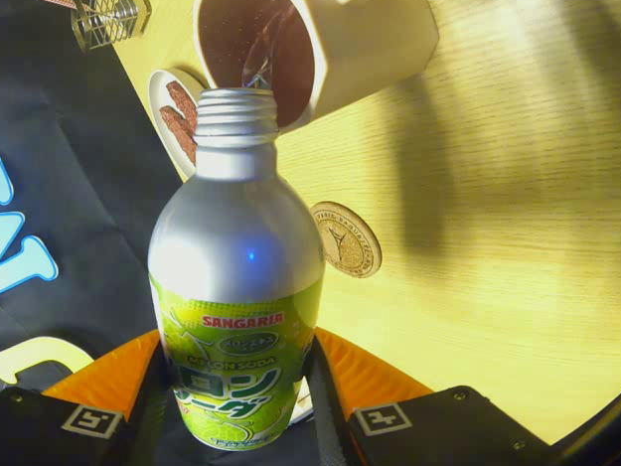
Has the silver bottle at (236, 252) got more than 50 mm of space between it and the camera? -> Yes.
Determine whether the round golden coaster at (348, 237) is located at a distance greater than 660 mm from the camera. -> No.
Can you measure pixel (190, 77) to the small white plate at (159, 94)? -> 113 mm.
In this photo, does pixel (333, 202) lie less than 200 mm from the point the shot was taken from? -> No.
How far apart are the silver bottle at (236, 252) and the round golden coaster at (348, 237) in real space, point to point? -> 256 mm.
Guess how far pixel (232, 61) is from the lens. -> 149 mm.
What's the as-the-crow-flies distance from pixel (269, 389) to pixel (102, 4)? -> 600 mm.
camera to the small white plate at (159, 94) distance pls -> 424 mm.
